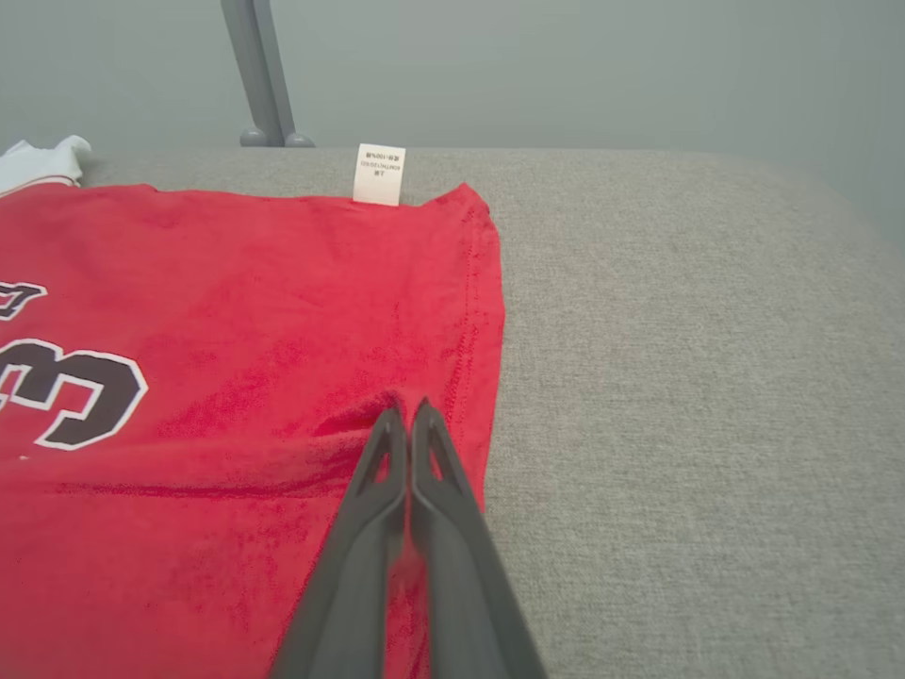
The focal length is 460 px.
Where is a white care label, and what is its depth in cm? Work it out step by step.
Position in the image: (380, 158)
Edges: (375, 203), (382, 146)
Apparent size = sqrt((382 - 375)^2 + (203 - 146)^2) = 57 px
Physical size: about 2.9 cm
Depth = focal length * physical size / apparent size = 460 * 2.9 / 57 = 23.4 cm
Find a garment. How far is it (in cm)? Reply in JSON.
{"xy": [107, 361], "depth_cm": 18.6}
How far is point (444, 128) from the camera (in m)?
0.559
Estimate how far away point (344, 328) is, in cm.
19.8
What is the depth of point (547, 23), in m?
0.464
